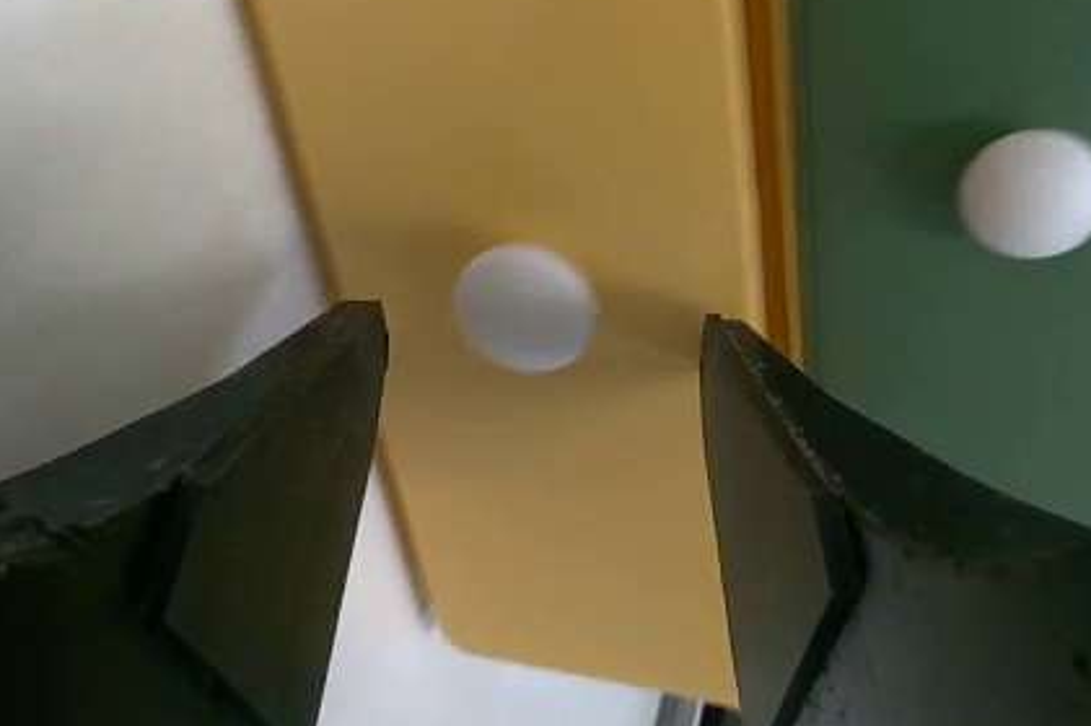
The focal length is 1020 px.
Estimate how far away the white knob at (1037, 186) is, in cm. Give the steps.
Real size: about 1.9 cm
Edge pixels: (1037, 130), (1037, 257)
Size in pixels = 257 - 130 = 127 px
Distance = focal length * real size / size in pixels = 1020 * 1.9 / 127 = 15.3 cm
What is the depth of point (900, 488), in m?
0.082
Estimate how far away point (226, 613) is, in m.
0.086
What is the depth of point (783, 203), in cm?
17.4
